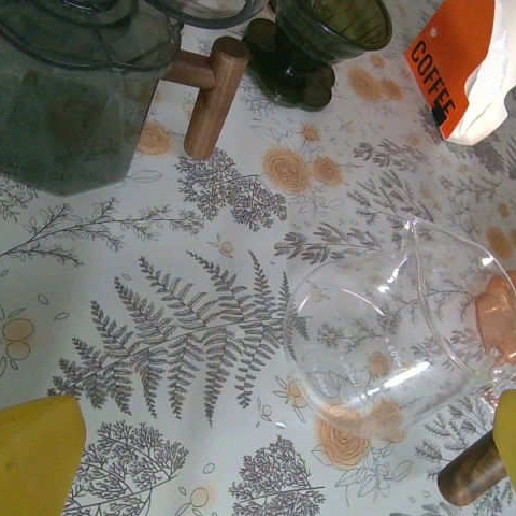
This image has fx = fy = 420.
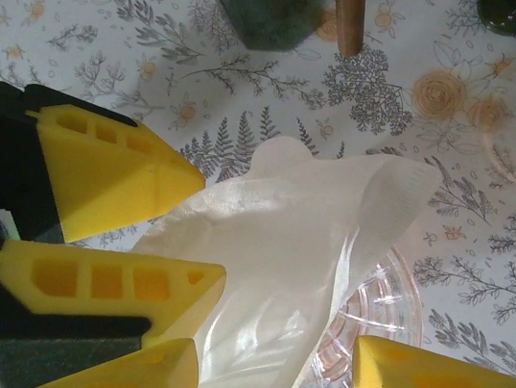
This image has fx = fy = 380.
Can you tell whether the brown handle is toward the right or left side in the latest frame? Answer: Right.
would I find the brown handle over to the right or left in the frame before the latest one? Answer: Right.
